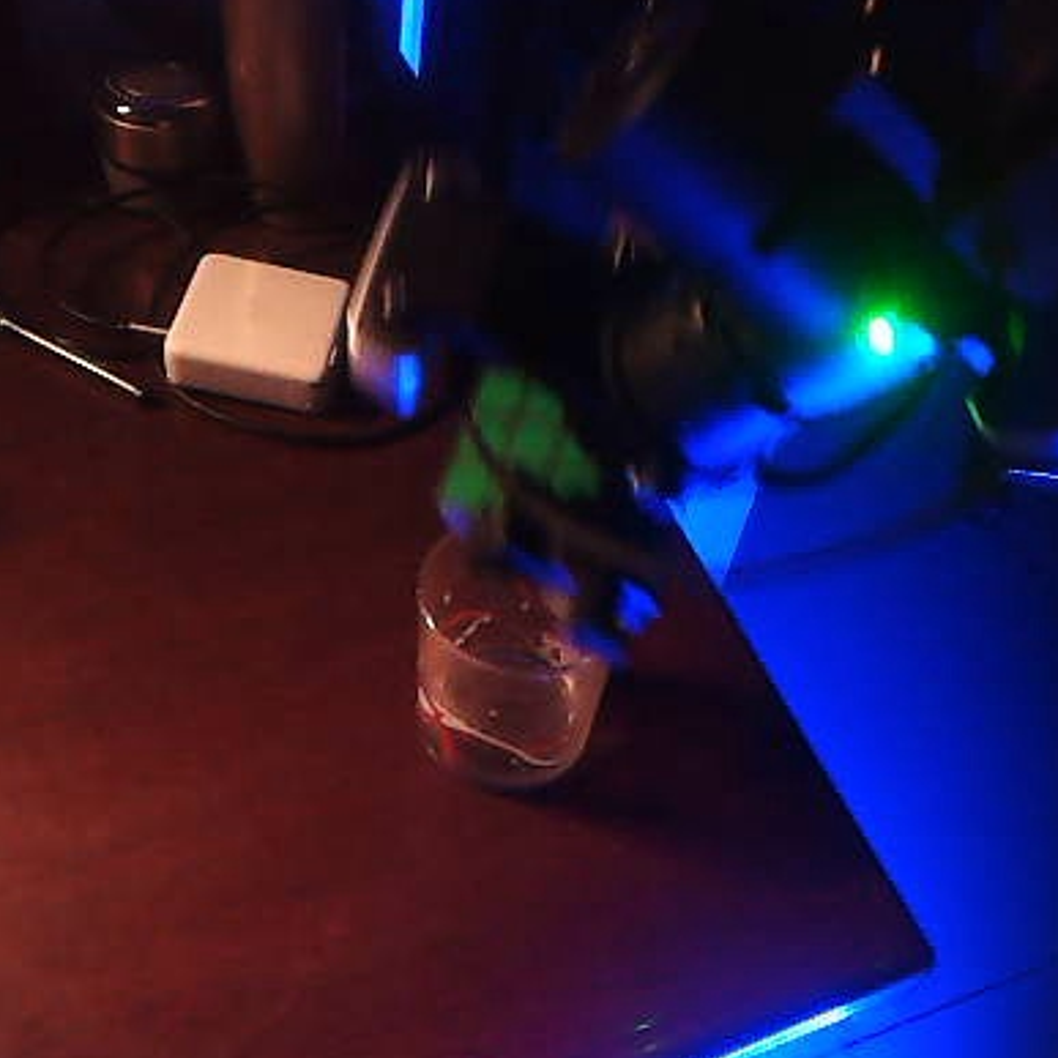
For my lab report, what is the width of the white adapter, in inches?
2.9 inches
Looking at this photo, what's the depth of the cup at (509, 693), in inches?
Estimated at 18.1 inches.
